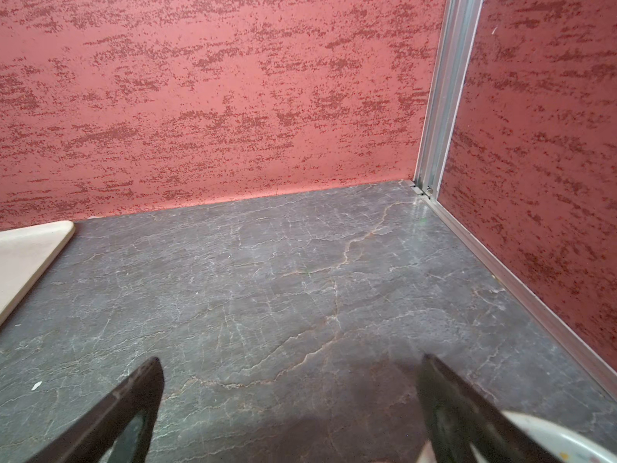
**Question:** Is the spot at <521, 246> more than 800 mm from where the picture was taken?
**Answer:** Nope.

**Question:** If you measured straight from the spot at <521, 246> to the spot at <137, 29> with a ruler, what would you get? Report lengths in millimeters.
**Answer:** ~560 mm.

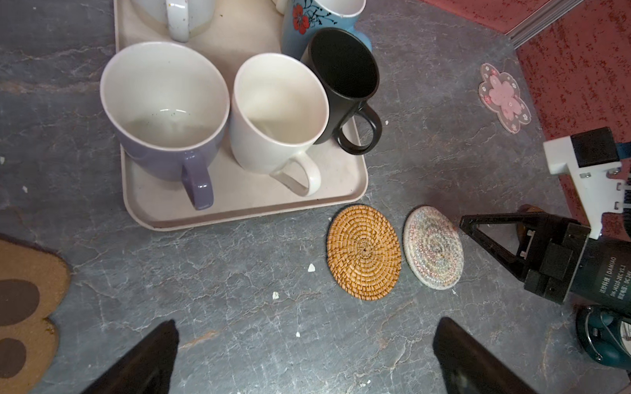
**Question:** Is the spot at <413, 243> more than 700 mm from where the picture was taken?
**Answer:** Nope.

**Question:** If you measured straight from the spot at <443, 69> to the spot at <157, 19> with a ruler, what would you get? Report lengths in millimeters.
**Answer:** ~483 mm.

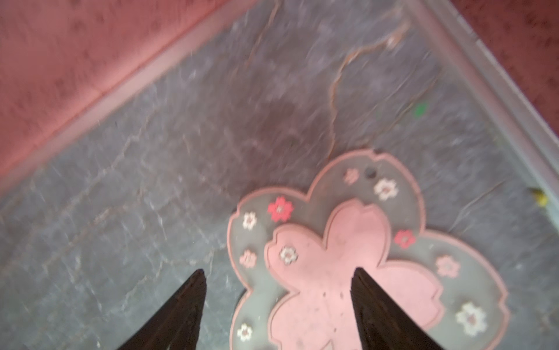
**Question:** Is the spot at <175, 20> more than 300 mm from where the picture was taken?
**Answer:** Nope.

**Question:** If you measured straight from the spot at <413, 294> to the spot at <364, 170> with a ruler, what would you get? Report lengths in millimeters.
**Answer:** ~71 mm.

